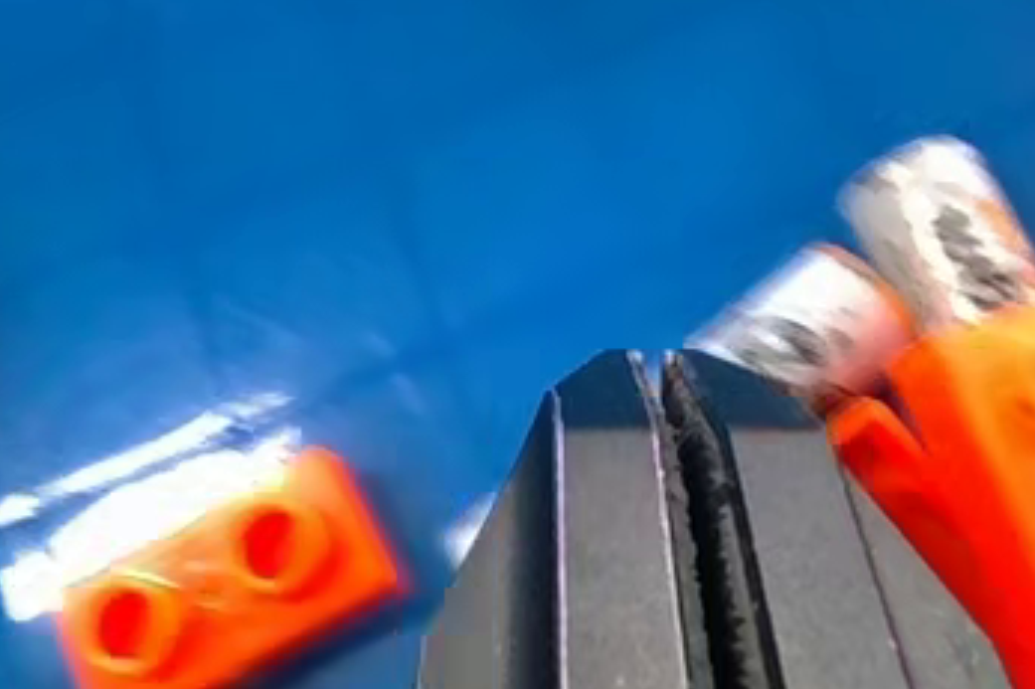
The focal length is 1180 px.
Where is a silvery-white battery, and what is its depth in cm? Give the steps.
Position in the image: (932, 219)
Opposite edges: (883, 273), (1008, 202)
Apparent span = sqrt((1008 - 883)^2 + (273 - 202)^2) = 144 px
Actual span: about 1.4 cm
Distance from the camera = focal length * actual span / apparent span = 1180 * 1.4 / 144 = 11.5 cm
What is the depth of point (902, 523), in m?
0.098
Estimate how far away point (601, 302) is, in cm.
13.2
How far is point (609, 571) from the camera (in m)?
0.069
